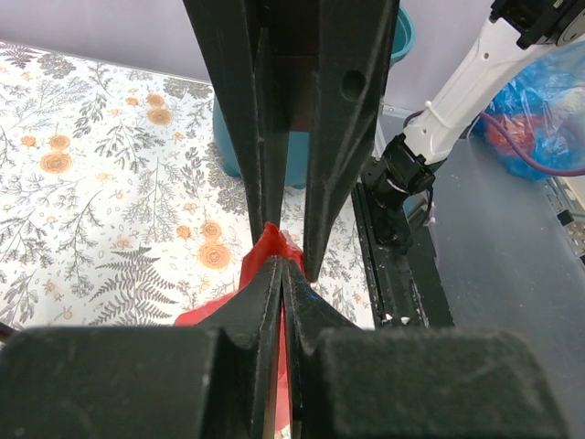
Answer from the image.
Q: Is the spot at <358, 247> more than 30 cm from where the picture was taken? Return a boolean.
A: true
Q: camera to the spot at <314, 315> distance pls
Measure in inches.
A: Depth: 3.4 in.
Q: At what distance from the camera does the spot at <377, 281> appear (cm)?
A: Estimated at 56.5 cm.
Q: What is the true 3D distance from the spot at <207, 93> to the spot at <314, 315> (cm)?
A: Best guess: 67.3 cm.
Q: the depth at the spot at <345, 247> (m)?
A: I'd say 0.580 m.
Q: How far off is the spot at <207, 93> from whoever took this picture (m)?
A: 0.683 m or so.
